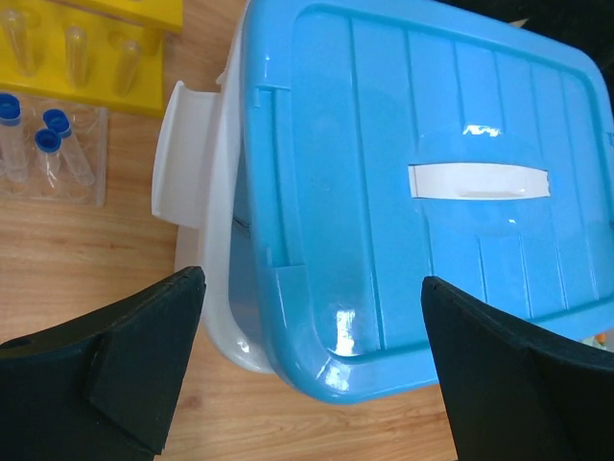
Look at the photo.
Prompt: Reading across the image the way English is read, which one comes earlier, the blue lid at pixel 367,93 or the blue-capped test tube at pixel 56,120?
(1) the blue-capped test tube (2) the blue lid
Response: (1) the blue-capped test tube

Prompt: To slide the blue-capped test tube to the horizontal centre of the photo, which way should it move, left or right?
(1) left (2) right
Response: (2) right

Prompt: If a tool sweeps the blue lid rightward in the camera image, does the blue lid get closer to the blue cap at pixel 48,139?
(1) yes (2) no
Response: (2) no

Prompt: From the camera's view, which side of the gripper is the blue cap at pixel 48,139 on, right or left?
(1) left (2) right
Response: (1) left

